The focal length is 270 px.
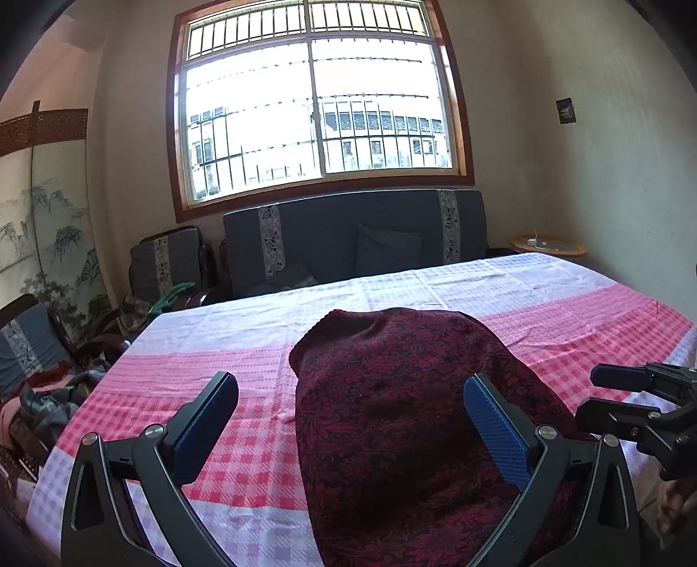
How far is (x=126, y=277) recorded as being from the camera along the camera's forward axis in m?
1.559

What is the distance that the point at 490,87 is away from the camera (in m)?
1.374

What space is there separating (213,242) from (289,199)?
1.855ft

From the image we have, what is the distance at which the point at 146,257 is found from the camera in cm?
137.3

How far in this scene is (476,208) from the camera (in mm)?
1495

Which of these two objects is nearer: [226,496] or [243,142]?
[226,496]

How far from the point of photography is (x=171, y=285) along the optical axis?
140.8cm

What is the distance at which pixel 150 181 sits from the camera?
1.368 m

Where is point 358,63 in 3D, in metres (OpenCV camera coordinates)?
(0.068, -1.677, 1.416)

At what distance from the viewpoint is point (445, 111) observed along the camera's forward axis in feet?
5.024

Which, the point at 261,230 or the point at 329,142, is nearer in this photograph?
the point at 261,230

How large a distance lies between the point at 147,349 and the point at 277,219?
3.672 ft

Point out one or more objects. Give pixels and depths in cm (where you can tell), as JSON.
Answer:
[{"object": "pink-and-white checked bedspread", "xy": [243, 449], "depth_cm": 23.9}, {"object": "dark red patterned garment", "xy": [405, 405]}, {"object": "dark sofa", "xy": [348, 236], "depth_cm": 145.5}, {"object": "barred window", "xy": [313, 109]}]

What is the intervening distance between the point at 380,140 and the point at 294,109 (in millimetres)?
657

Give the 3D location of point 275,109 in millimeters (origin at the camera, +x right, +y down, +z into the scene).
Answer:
(-522, -1303, 1517)

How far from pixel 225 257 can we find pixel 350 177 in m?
0.927

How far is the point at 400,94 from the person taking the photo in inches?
60.89
